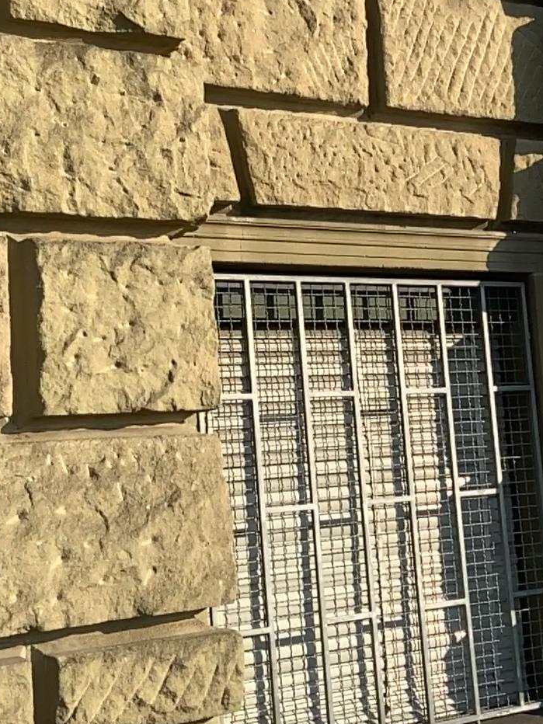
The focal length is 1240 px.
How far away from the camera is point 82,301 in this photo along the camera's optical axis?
308 centimetres

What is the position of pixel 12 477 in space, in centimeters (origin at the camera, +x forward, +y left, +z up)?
(292, 61, -27)

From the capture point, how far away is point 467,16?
4.34 metres

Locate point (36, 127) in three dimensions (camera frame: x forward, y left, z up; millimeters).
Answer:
(3089, 586, 585)

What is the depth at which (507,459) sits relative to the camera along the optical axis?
14.8ft

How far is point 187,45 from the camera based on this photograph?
137 inches

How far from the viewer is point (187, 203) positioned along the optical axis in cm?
332

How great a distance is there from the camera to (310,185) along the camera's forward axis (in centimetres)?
396

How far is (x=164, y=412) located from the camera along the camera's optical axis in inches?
124

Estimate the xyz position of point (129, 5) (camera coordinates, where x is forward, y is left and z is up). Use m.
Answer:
(3.30, 0.38, 0.95)

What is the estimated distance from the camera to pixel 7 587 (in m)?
2.90

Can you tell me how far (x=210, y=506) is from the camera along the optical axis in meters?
3.19
